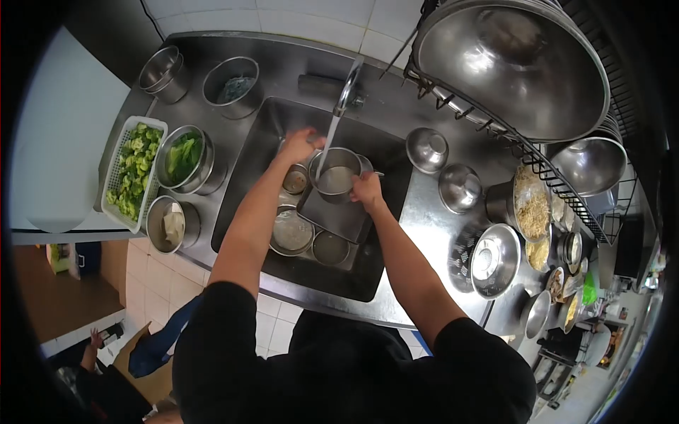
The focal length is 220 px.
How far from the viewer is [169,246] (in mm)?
502

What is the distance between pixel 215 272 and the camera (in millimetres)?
280

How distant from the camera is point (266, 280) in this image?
1.832 ft

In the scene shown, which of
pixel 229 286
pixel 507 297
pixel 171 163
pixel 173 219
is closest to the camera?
pixel 229 286

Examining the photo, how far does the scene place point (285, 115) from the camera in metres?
0.77

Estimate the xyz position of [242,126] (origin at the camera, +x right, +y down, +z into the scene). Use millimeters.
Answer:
(-310, -240, 588)

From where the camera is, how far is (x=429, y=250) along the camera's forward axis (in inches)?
31.01

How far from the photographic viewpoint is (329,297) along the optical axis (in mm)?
574

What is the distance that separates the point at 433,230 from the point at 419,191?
1.112 feet

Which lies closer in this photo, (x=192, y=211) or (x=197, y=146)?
(x=197, y=146)

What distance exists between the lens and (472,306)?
625mm

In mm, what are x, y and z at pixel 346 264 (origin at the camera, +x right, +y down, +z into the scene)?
(14, 254, 903)

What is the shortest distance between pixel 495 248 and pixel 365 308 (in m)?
0.53

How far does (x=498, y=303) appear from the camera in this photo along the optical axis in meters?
0.64

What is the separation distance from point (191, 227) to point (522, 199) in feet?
3.18

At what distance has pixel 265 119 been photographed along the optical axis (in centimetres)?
65.1

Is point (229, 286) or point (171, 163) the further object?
point (171, 163)

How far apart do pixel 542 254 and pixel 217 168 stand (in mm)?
1179

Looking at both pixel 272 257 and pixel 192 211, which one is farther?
pixel 272 257

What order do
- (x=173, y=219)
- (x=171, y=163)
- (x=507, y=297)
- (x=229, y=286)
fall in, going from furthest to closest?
1. (x=507, y=297)
2. (x=173, y=219)
3. (x=171, y=163)
4. (x=229, y=286)

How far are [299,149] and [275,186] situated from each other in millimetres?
133

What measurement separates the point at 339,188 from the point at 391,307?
424mm

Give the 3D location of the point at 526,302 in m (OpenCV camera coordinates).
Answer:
(0.811, 0.433, 0.628)
